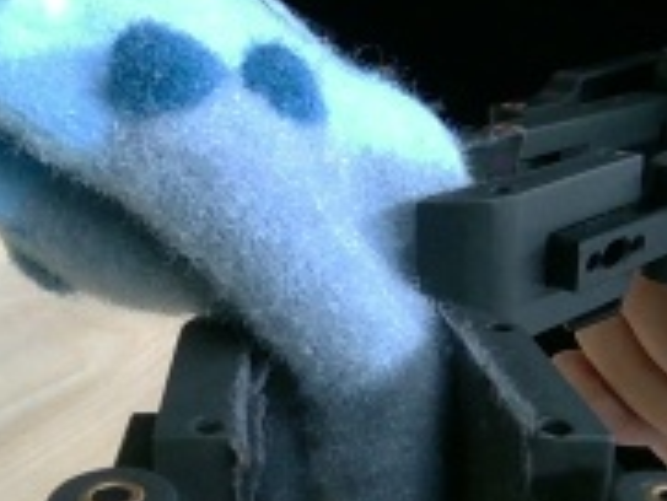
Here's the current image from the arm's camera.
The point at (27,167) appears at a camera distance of 88mm.
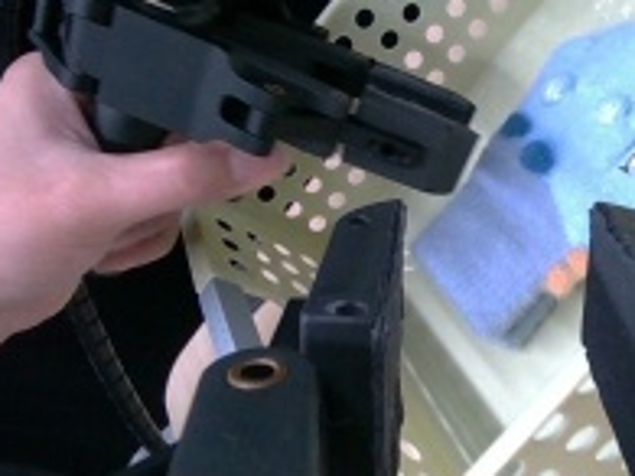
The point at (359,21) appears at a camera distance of 307mm.
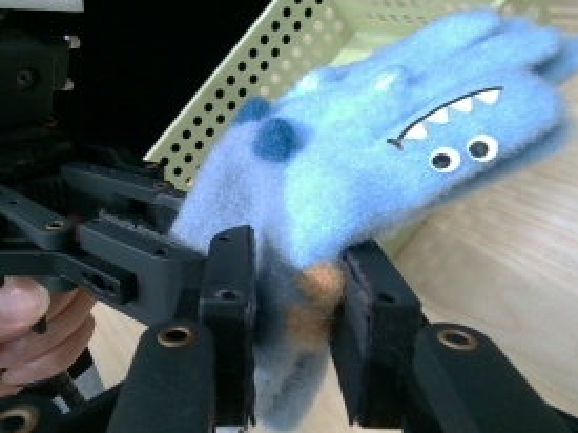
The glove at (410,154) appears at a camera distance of 90mm.
